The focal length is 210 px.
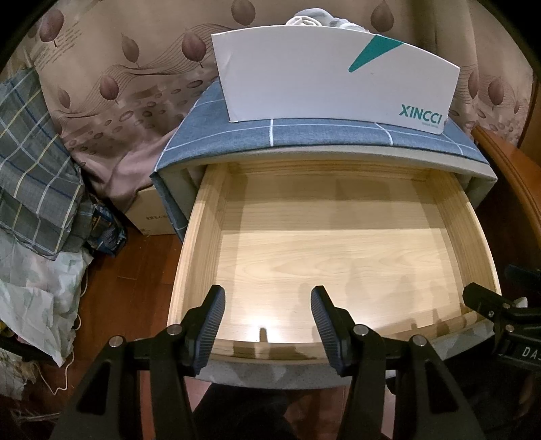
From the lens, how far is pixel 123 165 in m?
0.53

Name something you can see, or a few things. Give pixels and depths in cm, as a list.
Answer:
- pulled-out pale pine drawer (337,256): 27.1 cm
- white XINCCI shoe box (320,77): 16.8 cm

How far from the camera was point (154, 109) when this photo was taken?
44.9 centimetres

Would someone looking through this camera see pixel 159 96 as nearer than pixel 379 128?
No

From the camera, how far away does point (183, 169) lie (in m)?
0.23

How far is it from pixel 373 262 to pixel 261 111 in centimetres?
24.2

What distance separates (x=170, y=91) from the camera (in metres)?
0.41

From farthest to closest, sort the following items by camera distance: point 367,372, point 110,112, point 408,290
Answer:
1. point 110,112
2. point 408,290
3. point 367,372

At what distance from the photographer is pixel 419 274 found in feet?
0.78

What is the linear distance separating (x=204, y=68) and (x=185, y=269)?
498 mm

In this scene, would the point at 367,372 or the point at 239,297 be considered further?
the point at 239,297

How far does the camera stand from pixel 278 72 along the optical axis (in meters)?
0.17

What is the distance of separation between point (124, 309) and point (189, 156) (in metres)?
0.66

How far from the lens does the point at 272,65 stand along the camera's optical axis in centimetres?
16.0

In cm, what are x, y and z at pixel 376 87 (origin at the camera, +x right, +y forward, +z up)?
(12.1, 16.5, 16.1)

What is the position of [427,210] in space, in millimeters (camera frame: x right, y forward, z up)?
(291, 293, 41)

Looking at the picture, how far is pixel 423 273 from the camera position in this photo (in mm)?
239

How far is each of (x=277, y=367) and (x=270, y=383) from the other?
0.042 feet
